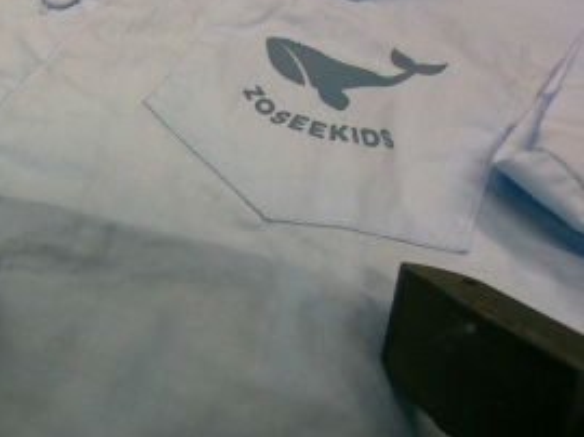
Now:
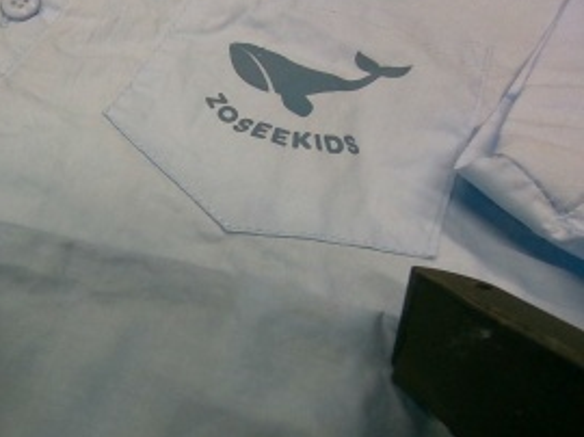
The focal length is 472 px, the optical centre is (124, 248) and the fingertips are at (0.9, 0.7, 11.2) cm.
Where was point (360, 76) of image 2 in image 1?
[396, 72]
